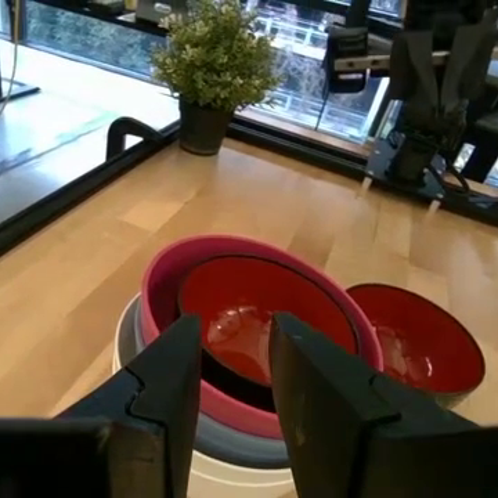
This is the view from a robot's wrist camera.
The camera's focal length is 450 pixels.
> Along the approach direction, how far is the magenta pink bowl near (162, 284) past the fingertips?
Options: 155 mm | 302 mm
155 mm
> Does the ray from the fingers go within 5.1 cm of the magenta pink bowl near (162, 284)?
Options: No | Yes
No
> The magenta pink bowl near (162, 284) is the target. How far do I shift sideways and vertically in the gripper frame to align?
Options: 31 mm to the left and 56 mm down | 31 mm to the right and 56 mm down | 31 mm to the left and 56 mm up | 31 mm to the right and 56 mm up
31 mm to the left and 56 mm down
